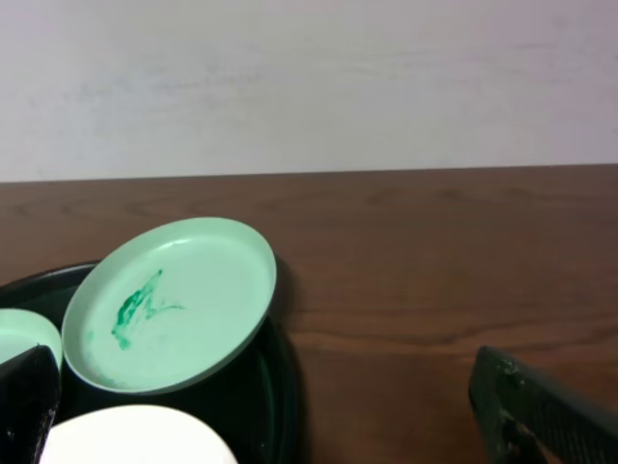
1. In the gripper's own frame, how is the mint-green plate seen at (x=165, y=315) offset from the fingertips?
0.079 m left, 0.140 m down and 0.218 m forward.
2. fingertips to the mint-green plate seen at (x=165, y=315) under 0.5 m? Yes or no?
Yes.
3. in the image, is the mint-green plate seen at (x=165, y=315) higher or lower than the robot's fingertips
Higher.
